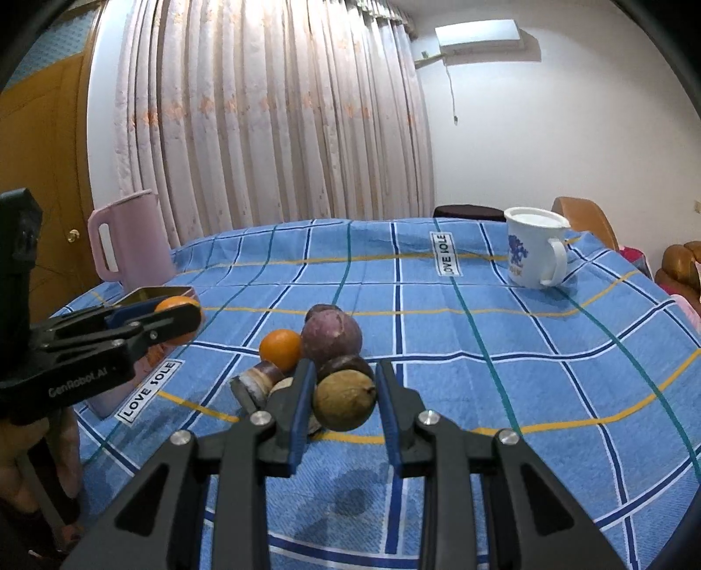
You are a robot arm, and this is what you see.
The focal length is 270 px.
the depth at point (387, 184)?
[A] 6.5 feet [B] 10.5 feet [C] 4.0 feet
[A] 6.5 feet
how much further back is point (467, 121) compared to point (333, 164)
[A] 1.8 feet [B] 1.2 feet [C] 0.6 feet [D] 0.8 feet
[B] 1.2 feet
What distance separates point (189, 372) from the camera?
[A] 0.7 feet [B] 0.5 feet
[A] 0.7 feet
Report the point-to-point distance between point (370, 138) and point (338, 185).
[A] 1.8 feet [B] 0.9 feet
[A] 1.8 feet
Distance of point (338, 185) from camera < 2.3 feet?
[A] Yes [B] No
[B] No
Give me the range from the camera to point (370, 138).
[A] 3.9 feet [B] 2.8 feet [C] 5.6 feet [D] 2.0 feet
[C] 5.6 feet
